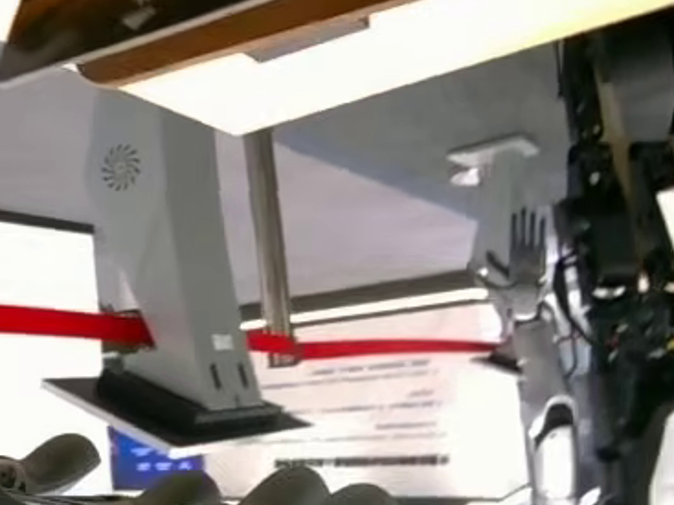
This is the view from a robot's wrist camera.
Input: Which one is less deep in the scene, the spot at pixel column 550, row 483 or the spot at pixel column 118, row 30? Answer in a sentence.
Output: Looking at the spot at pixel column 550, row 483 and the spot at pixel column 118, row 30, the camera sits closer to the spot at pixel column 118, row 30.
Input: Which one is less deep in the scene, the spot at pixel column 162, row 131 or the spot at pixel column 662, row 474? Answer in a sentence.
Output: Looking at the spot at pixel column 162, row 131 and the spot at pixel column 662, row 474, the camera sits closer to the spot at pixel column 162, row 131.
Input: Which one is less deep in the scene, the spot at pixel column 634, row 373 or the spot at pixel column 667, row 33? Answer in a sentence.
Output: Looking at the spot at pixel column 634, row 373 and the spot at pixel column 667, row 33, the camera sits closer to the spot at pixel column 667, row 33.
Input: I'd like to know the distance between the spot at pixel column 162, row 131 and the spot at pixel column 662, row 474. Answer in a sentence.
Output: The spot at pixel column 162, row 131 and the spot at pixel column 662, row 474 sit about 4.4 feet from each other.
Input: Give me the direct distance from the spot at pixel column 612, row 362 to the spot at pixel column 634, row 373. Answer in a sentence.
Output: A straight line from the spot at pixel column 612, row 362 to the spot at pixel column 634, row 373 would be 0.2 feet long.
